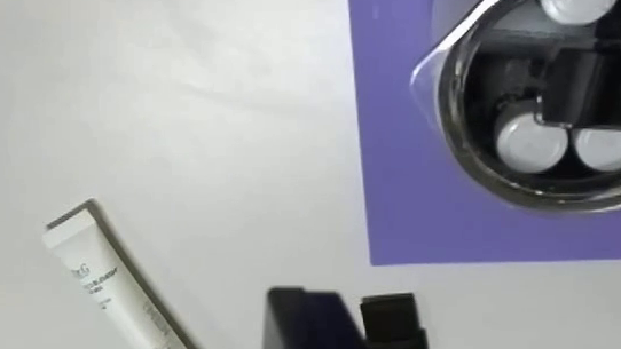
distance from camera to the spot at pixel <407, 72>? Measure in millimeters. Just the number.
379

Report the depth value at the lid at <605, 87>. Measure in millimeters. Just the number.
277

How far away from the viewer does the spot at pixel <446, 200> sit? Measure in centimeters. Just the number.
40.3

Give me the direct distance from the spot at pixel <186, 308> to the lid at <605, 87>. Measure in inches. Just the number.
9.8

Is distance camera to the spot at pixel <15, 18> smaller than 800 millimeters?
Yes

